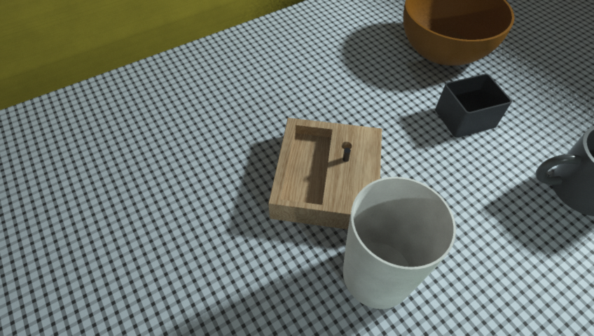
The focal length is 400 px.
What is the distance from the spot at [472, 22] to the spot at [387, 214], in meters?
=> 0.420
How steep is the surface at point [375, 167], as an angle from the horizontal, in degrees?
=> 0
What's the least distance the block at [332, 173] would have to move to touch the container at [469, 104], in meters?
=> 0.103
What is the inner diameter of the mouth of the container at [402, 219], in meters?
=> 0.079
